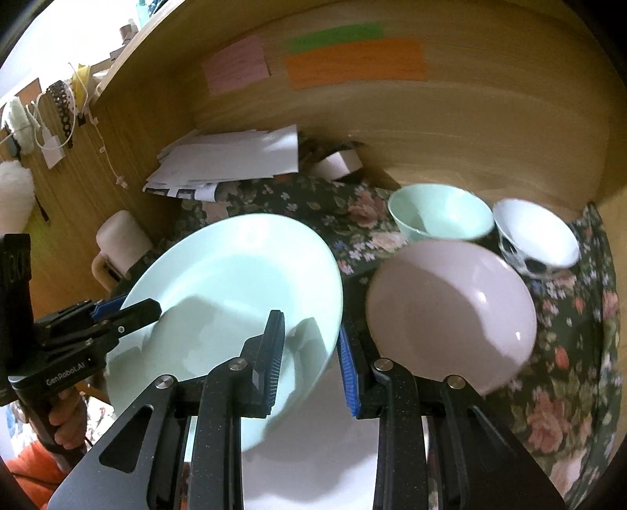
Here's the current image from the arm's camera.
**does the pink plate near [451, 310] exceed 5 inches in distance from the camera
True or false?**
True

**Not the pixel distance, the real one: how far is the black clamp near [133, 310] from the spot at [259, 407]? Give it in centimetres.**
Estimated: 13.5 centimetres.

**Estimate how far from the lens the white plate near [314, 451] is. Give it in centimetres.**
Around 15.4 centimetres.

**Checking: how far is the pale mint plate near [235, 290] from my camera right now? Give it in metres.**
0.153 metres from the camera.

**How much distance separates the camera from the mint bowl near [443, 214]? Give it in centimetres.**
31.6 centimetres, roughly.

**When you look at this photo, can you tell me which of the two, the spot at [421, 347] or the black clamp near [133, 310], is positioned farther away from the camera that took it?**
The spot at [421, 347], I'd say.

